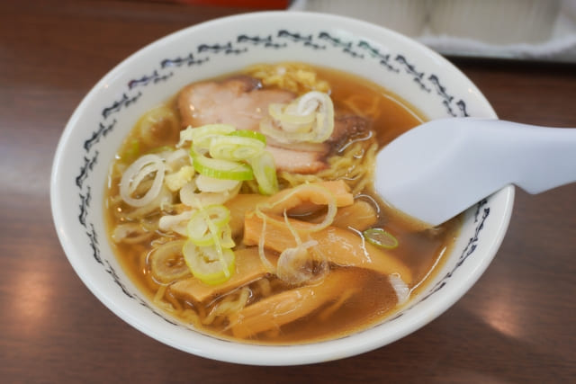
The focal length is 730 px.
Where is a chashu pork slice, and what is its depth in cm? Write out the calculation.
Location: (248, 115)
Edges: (182, 90), (331, 146)
Size in pixels = √((331 − 182)² + (146 − 90)²) = 159 px
Physical size ≈ 7.7 cm
Distance from the camera = focal length × physical size ÷ size in pixels = 730 × 7.7 ÷ 159 = 35.4 cm
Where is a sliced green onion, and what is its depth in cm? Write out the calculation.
Location: (220, 167)
Edges: (192, 159), (253, 176)
Size in pixels = √((253 − 192)² + (176 − 159)²) = 63 px
Physical size ≈ 2.7 cm
Distance from the camera = focal length × physical size ÷ size in pixels = 730 × 2.7 ÷ 63 = 31.3 cm
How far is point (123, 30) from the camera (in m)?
0.431
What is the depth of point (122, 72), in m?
0.329
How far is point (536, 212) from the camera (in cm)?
34.0
